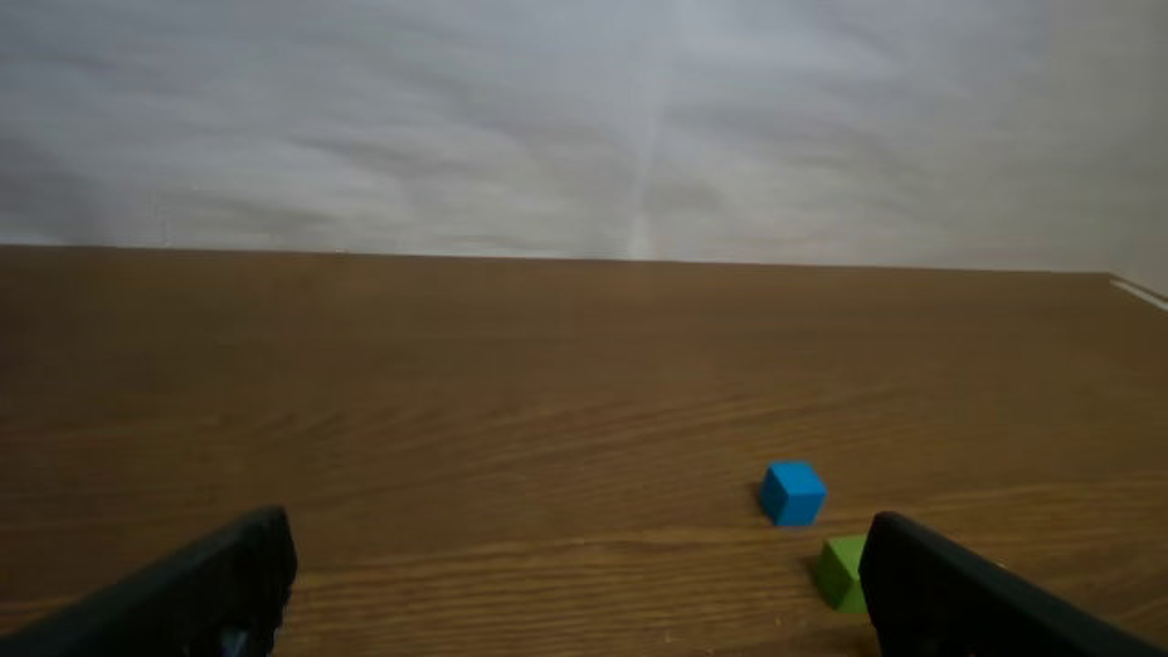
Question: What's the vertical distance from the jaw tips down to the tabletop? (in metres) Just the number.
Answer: 0.18

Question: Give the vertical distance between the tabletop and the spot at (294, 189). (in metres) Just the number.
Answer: 0.06

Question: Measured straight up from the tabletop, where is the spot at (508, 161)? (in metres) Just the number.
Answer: 0.10

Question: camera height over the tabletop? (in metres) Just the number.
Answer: 0.26

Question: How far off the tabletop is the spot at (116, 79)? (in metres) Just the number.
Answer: 0.15

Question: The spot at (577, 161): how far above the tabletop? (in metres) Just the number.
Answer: 0.11

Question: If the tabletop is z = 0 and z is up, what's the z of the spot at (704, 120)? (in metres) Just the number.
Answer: 0.16

